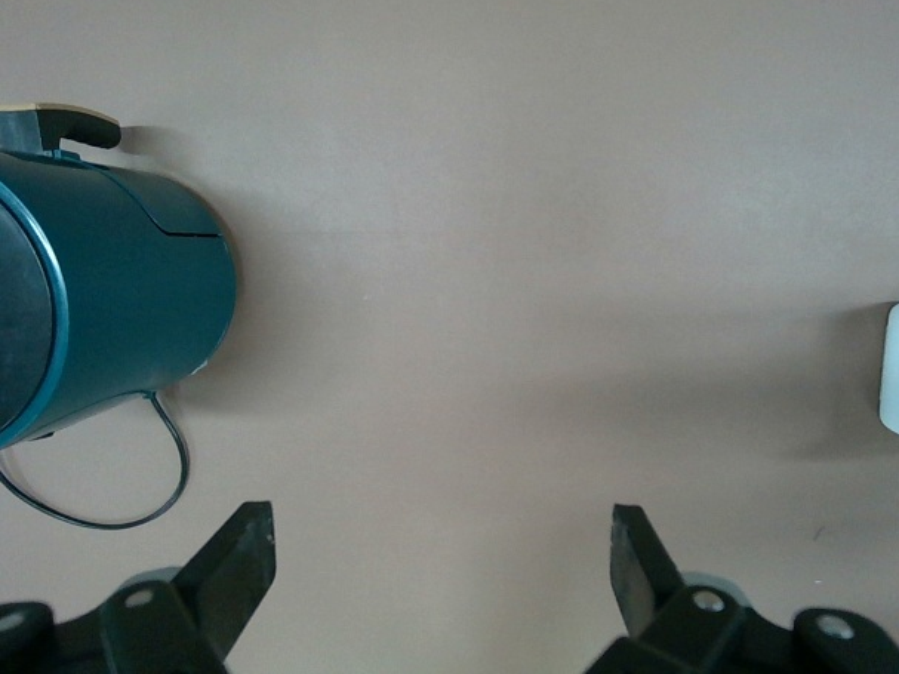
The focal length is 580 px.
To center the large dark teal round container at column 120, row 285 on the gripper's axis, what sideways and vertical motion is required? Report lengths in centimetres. Left: 25.0 cm; up: 6.9 cm
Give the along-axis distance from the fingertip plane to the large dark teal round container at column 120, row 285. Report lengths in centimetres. Approx. 25.5 cm
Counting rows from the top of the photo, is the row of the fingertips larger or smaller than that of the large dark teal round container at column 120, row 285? Larger
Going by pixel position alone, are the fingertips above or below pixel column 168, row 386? Below
